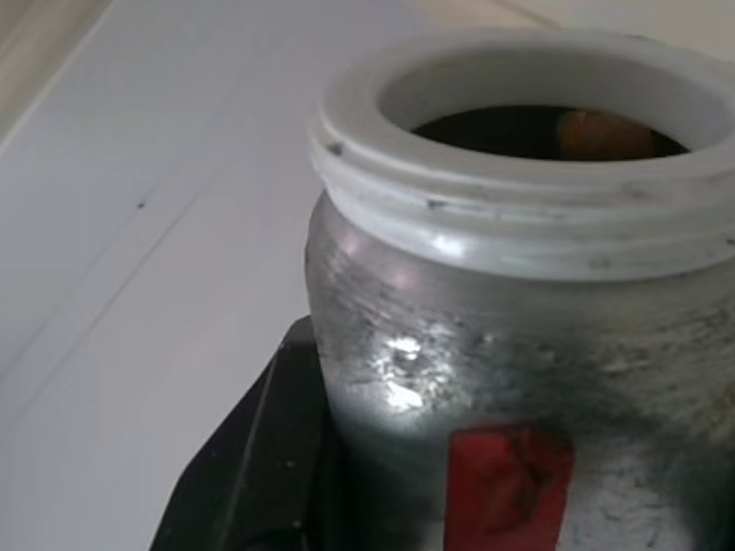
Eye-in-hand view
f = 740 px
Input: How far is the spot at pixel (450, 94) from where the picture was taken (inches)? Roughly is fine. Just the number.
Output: 3
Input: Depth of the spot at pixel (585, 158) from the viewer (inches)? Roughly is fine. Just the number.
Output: 3
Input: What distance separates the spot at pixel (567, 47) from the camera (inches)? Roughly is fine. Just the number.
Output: 3
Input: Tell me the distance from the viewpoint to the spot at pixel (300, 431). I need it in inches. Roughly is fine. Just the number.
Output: 3
